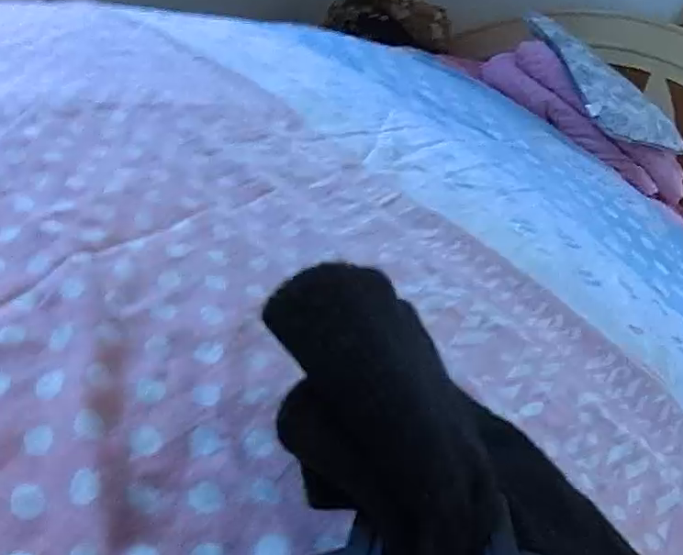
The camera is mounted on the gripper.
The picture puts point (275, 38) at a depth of six hundred seventy-two millimetres.
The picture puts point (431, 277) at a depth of three hundred thirty-five millimetres.
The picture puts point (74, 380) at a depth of one hundred sixty-four millimetres.
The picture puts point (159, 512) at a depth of one hundred forty-two millimetres.
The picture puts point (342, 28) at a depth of one thousand six hundred sixty-two millimetres.
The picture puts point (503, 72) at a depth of one thousand three hundred twelve millimetres.
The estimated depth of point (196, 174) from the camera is two hundred ninety-nine millimetres.
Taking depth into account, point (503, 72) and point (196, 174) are one thousand two hundred ten millimetres apart.
